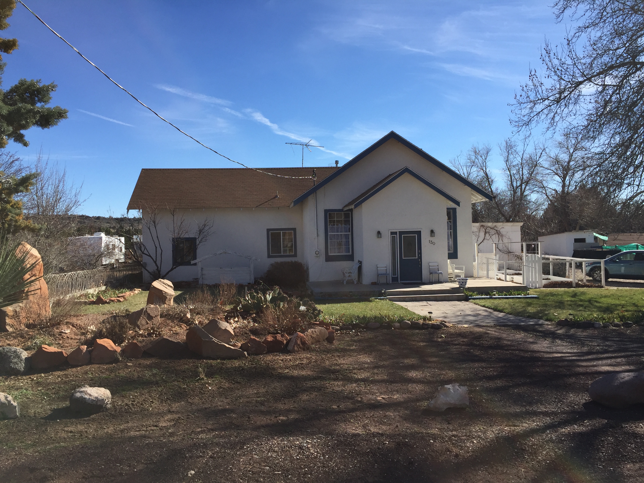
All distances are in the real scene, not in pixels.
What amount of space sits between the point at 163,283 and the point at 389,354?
660 cm

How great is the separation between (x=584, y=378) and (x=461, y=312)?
6.38 metres

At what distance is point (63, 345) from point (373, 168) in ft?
45.8

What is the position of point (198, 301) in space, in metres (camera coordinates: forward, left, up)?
(11.01, 2.91, -1.42)

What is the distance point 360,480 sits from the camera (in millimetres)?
3570

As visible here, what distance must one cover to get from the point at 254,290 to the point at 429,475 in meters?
12.8

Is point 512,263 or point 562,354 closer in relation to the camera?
point 562,354

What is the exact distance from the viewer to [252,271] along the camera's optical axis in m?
19.8

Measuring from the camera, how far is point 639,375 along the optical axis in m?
5.05

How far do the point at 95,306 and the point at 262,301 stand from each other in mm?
6750

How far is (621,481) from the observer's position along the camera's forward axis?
3582 millimetres

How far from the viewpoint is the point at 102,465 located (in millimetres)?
3762

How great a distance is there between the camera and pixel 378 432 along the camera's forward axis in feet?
14.5

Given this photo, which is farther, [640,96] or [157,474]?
[640,96]

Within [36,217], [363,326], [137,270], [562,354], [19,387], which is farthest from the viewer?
[137,270]

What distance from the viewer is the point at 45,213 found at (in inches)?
770

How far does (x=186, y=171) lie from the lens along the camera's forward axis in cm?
2412

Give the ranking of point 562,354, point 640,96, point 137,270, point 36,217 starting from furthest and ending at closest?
point 137,270 → point 36,217 → point 640,96 → point 562,354

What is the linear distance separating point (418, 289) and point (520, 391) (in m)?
10.0

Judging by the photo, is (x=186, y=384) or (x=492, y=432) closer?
(x=492, y=432)

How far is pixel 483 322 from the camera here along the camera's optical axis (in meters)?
10.8

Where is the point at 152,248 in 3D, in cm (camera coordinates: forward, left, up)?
(2084, 760, -31)

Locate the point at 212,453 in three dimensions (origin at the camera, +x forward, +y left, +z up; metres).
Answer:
(3.95, 0.93, -1.80)
